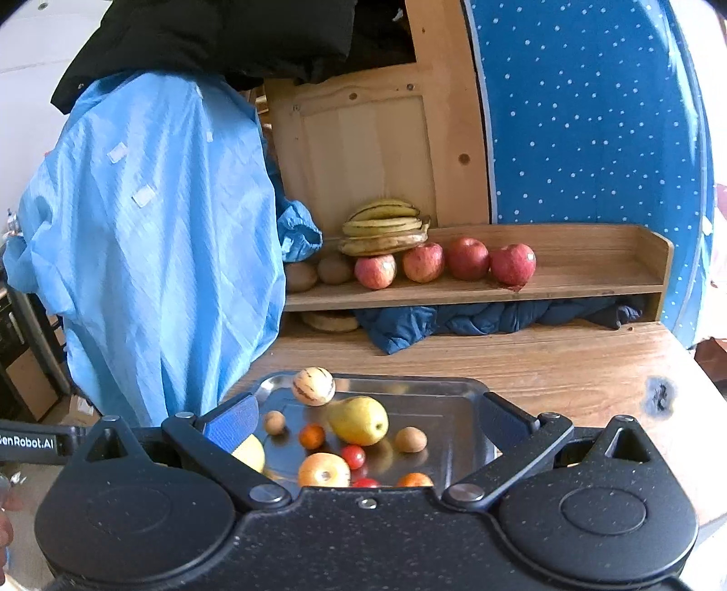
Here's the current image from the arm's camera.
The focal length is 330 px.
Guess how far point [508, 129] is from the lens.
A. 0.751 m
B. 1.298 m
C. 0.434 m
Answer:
C
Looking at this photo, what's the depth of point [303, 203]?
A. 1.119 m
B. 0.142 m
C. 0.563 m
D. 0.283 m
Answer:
C
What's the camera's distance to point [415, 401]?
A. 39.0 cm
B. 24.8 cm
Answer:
A
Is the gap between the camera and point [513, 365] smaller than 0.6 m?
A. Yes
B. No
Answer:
A
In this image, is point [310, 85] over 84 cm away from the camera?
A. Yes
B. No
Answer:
B
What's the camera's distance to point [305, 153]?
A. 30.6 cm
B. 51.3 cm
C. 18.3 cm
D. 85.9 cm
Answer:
B
